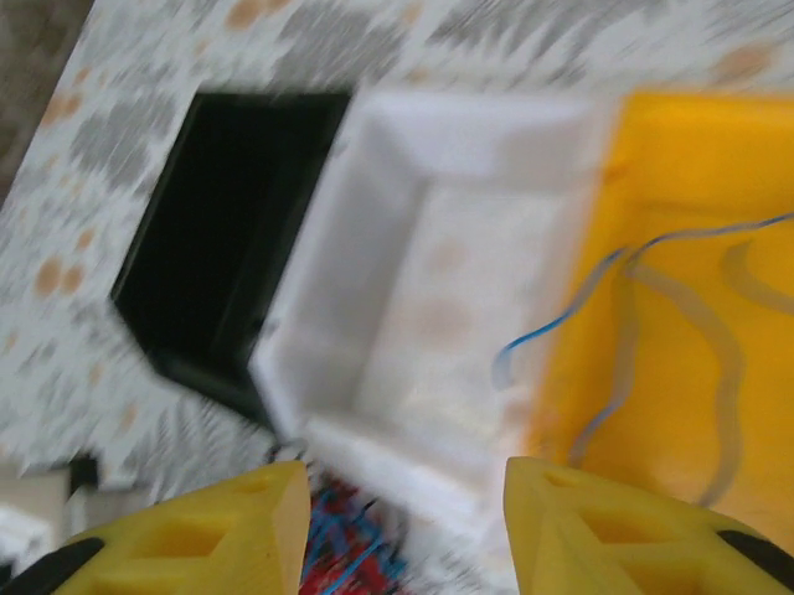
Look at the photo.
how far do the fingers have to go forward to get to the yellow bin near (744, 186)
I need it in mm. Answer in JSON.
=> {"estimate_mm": 121}
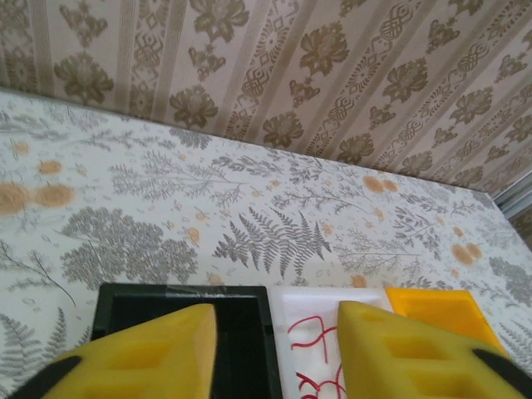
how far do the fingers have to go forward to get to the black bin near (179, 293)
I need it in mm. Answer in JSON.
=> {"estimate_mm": 106}
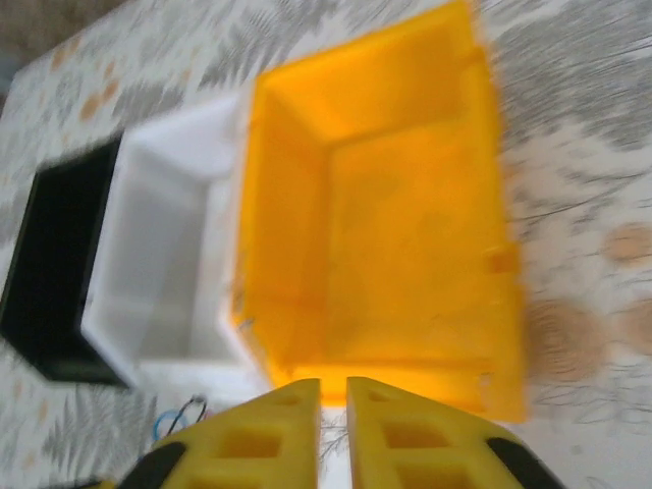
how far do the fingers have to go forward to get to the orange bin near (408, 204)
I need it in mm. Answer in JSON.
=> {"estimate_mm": 160}
